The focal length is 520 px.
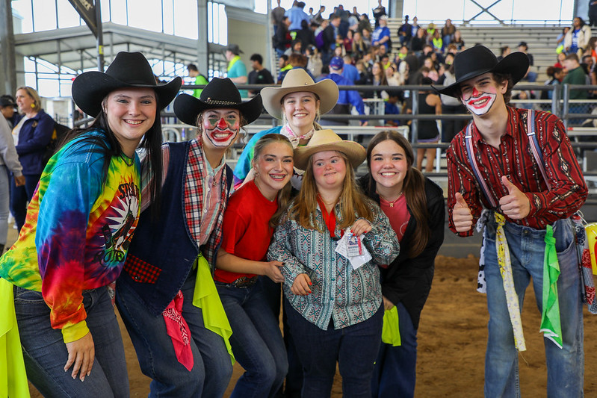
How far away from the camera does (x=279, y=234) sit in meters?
2.82

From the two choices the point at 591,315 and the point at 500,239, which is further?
the point at 591,315

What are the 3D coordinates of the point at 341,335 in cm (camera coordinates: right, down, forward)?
(22, 72, 271)

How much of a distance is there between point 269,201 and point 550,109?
7893 mm

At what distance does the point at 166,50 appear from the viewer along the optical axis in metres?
22.9

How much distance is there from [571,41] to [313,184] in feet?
48.3

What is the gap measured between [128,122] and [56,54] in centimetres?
2358

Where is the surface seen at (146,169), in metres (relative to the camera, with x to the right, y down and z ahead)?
(-0.72, -0.14, 2.43)

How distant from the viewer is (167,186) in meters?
2.54

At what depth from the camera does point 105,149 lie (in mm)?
2076

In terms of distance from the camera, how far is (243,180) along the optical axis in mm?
3314

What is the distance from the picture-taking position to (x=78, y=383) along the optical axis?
1.98 m

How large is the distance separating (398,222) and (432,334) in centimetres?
194

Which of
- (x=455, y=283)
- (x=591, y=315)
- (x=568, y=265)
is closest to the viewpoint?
(x=568, y=265)

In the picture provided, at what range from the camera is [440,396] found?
3486 millimetres

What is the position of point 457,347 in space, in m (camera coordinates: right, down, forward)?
(1.32, 1.23, 4.27)

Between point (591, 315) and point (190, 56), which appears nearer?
point (591, 315)

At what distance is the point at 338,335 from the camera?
8.89 feet

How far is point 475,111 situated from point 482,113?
0.04 meters

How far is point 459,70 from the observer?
2697mm

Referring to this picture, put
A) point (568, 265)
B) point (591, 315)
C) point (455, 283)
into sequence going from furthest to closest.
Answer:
point (455, 283)
point (591, 315)
point (568, 265)

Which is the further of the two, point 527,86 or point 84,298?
point 527,86

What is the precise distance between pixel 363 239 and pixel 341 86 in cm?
407
